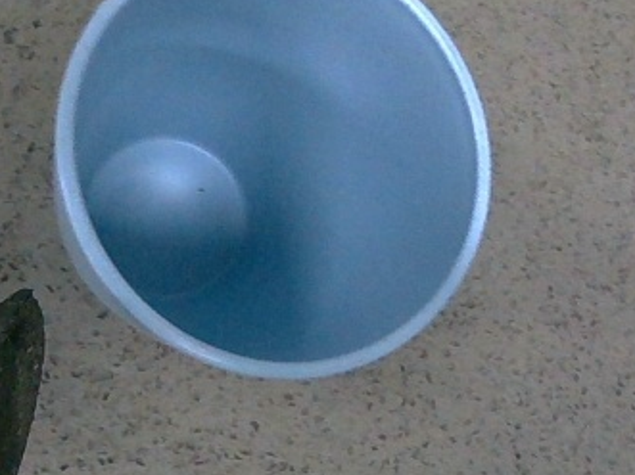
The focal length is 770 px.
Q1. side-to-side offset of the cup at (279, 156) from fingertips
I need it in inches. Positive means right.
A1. -0.5

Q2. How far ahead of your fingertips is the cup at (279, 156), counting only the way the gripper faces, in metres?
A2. 0.104

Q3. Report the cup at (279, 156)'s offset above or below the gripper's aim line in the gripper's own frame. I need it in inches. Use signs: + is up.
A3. -1.2

